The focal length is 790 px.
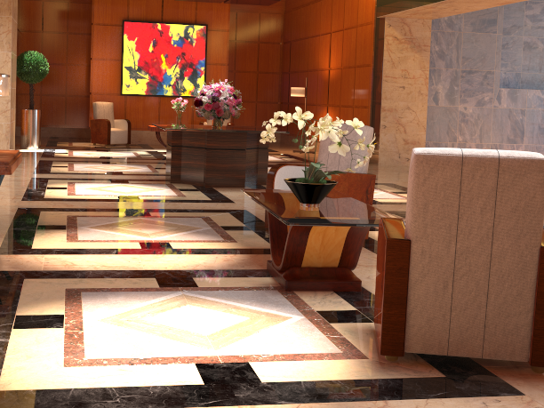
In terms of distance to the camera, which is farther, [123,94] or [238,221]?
[123,94]

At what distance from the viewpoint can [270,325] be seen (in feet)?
13.3

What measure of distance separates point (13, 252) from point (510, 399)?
11.7 ft

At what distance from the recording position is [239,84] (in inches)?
822

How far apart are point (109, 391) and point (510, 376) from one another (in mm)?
1701

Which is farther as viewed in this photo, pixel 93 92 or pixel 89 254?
pixel 93 92

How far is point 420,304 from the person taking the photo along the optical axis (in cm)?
351

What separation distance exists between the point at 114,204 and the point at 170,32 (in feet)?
35.2

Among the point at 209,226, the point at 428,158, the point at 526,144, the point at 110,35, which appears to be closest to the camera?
the point at 428,158

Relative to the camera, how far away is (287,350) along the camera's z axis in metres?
3.68

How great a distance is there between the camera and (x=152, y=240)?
20.4 feet

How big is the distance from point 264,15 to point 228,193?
1228 cm

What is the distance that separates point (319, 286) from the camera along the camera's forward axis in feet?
15.9

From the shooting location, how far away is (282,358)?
3562mm

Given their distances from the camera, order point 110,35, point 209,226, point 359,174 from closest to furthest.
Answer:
point 359,174, point 209,226, point 110,35

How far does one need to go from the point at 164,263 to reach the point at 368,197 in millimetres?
1901

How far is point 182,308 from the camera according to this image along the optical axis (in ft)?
14.0

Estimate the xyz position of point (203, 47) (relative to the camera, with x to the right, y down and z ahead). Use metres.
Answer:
(-1.61, -3.67, 18.25)

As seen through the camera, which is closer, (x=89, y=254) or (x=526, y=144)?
(x=89, y=254)

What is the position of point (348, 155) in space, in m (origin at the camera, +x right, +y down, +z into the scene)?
(0.63, -0.41, 6.53)

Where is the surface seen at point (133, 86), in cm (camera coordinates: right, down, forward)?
(-320, -272, 1797)

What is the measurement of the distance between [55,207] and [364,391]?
5199 millimetres

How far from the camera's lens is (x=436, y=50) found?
14891 millimetres
